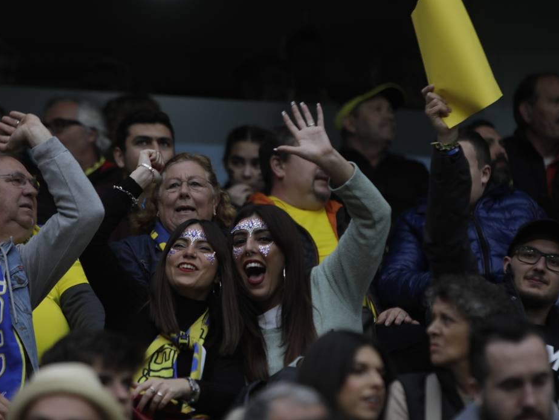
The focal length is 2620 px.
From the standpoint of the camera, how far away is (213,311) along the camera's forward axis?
1159cm

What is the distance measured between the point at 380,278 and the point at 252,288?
6.51 feet

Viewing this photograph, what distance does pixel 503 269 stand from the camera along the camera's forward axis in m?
13.0

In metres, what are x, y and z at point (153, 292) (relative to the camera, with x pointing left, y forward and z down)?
(0.56, 11.66, 0.36)

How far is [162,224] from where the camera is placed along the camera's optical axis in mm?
13286

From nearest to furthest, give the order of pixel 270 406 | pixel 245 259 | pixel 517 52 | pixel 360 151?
pixel 270 406 → pixel 245 259 → pixel 360 151 → pixel 517 52

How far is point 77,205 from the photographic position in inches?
438

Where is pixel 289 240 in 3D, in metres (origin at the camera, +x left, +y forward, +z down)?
(-0.04, 11.72, 0.14)

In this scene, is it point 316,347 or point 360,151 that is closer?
point 316,347

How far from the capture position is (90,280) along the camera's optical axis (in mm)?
12063

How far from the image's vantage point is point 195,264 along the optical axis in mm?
11622

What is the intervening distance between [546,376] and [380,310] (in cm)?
449

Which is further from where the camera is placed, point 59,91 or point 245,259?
point 59,91

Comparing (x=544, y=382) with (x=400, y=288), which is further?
(x=400, y=288)

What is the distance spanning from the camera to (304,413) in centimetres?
815

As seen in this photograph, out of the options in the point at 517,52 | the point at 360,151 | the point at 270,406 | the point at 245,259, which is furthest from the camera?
the point at 517,52

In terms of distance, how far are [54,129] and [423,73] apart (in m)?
4.39

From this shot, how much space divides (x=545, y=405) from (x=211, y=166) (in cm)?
495

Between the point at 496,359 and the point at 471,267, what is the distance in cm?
288

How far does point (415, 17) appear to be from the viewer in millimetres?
12386

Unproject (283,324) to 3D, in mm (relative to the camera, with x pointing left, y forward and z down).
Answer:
(-16, 11380, 498)

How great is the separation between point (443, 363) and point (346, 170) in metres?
1.45

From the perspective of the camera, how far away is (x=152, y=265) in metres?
12.7
